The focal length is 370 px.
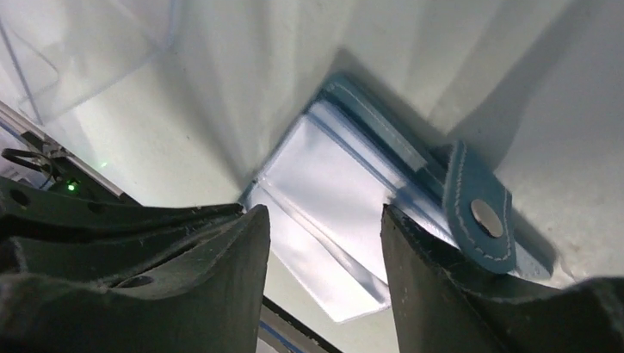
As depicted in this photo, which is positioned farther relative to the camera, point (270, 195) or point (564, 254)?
point (270, 195)

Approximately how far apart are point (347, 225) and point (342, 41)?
0.085 meters

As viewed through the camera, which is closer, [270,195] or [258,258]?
[258,258]

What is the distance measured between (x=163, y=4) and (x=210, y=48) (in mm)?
26

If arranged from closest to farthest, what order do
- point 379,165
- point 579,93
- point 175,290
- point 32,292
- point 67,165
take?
point 32,292 < point 175,290 < point 579,93 < point 379,165 < point 67,165

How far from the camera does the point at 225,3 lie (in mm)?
133

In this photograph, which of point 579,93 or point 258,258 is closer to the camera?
point 579,93

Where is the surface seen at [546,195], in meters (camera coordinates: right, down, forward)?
(0.072, 0.006, 0.110)

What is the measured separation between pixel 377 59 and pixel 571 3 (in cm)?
5.1

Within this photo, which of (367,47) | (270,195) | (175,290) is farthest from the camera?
(270,195)

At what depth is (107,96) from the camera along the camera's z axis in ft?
0.815

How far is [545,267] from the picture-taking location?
129 millimetres

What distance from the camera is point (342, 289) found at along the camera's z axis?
0.215m

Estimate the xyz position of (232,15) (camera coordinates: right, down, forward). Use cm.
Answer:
(-2.9, -5.9, 13.5)

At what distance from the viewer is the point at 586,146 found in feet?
0.306

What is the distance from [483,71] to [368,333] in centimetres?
21.8

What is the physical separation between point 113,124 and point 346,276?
0.667 ft

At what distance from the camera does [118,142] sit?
0.296 m

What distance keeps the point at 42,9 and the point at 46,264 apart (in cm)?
17.0

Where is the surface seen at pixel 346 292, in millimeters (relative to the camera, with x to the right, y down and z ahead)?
(20, 66, 213)

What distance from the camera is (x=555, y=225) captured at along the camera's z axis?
4.53 inches

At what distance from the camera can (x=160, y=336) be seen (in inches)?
2.17

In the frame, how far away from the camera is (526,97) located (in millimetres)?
94
